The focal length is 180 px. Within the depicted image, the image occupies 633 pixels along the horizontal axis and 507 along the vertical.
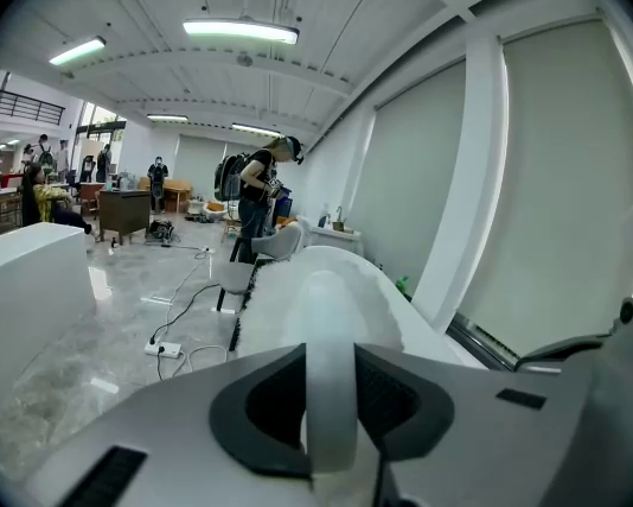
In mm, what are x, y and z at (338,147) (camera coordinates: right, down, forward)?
(338, -1689, 2610)

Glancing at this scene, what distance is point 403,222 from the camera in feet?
4.204

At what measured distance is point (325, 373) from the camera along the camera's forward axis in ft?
0.294

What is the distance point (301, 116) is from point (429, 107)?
119.49 inches

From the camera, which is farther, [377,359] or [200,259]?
[200,259]

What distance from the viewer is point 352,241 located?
1617 mm

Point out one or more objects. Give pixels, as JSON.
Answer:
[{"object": "handle", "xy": [327, 324]}]

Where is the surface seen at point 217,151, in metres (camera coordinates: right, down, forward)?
(-2.740, -2.815, 4.240)

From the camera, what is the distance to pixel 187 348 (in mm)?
863

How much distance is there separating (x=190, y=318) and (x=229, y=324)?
0.292 meters

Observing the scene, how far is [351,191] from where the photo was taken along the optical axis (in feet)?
7.065

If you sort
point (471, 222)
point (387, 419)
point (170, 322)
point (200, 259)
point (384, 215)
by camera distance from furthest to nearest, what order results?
point (200, 259), point (384, 215), point (170, 322), point (471, 222), point (387, 419)

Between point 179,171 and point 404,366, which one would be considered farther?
point 179,171

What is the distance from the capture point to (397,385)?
2.36 inches

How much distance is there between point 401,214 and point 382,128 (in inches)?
46.57

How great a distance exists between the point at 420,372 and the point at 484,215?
1.014 metres

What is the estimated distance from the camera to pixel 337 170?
2.504m

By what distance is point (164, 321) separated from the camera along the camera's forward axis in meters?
0.982
